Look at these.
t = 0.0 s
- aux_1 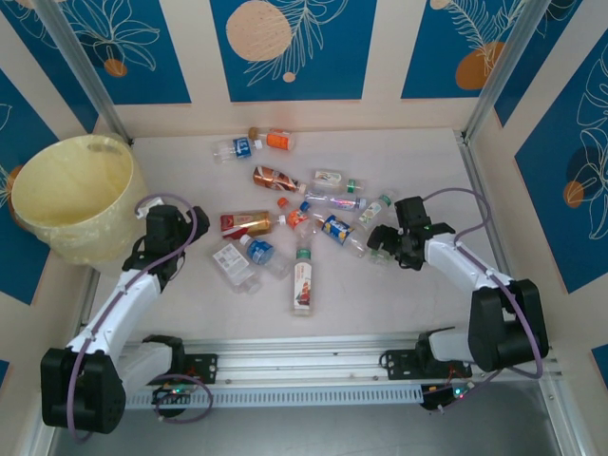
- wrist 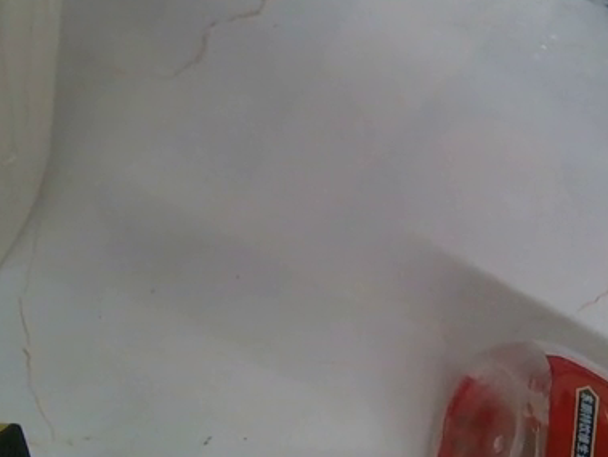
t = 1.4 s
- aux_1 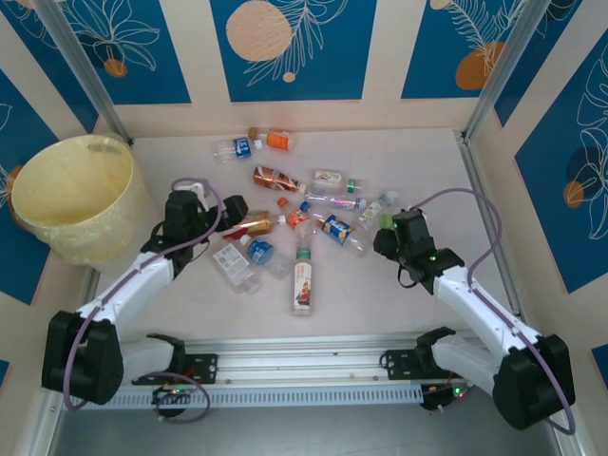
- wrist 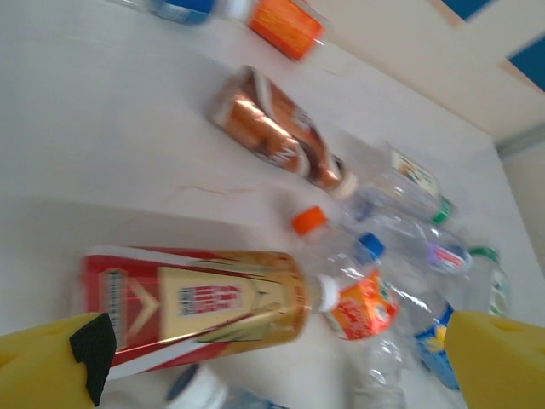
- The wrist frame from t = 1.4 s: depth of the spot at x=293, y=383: 26.1 centimetres.
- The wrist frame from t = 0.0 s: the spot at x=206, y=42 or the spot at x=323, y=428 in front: The spot at x=323, y=428.
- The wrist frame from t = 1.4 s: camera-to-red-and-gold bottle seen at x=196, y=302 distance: 17.7 centimetres.
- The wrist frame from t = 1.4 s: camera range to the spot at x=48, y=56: 24.9 centimetres.
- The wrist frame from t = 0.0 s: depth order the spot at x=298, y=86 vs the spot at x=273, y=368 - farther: The spot at x=298, y=86.
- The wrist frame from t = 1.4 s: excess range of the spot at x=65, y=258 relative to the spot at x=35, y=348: 13.7 centimetres.
